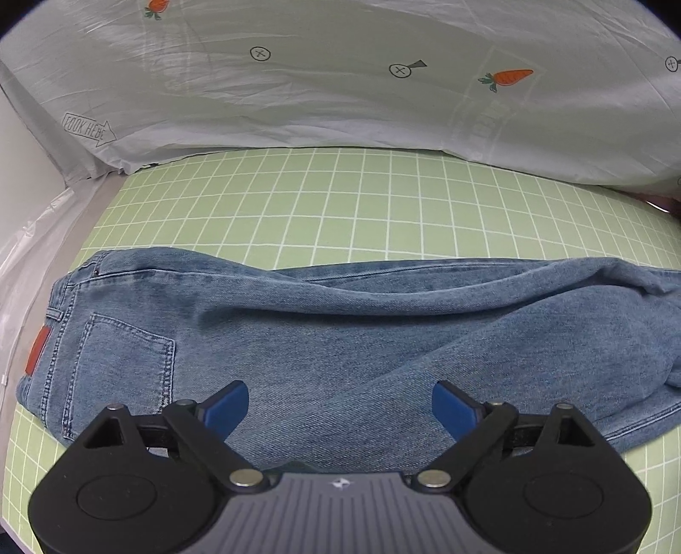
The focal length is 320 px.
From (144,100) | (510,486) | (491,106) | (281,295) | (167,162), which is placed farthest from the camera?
(167,162)

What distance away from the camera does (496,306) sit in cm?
24.9

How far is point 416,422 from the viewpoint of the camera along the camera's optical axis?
0.211 metres

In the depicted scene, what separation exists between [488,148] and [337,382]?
0.411 meters

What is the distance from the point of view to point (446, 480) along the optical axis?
0.057m

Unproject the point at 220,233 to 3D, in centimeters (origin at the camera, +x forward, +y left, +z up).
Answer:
(37.3, 15.2, 9.3)

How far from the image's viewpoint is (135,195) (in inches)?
17.87

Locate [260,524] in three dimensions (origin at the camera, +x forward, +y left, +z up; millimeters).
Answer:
(45, 14, -39)

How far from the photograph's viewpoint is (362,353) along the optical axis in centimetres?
24.2

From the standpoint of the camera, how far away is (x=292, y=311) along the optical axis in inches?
9.57

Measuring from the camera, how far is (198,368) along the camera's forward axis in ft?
0.789

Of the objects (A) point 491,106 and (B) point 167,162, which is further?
(B) point 167,162

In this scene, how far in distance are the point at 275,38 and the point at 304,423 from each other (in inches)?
17.94

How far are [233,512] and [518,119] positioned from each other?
1.643 feet

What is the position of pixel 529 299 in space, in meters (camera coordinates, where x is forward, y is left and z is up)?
(0.249, -0.172, 0.006)

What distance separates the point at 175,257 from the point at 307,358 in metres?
0.172

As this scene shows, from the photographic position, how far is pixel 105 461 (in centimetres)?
5.2

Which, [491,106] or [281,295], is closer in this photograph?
[281,295]

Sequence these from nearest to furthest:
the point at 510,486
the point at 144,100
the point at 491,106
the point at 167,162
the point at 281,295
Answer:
the point at 510,486, the point at 281,295, the point at 491,106, the point at 144,100, the point at 167,162

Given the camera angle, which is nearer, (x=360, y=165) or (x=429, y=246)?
(x=429, y=246)

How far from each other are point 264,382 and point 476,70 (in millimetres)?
434

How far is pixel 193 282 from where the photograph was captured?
0.272m

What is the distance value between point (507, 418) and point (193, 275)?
0.915ft
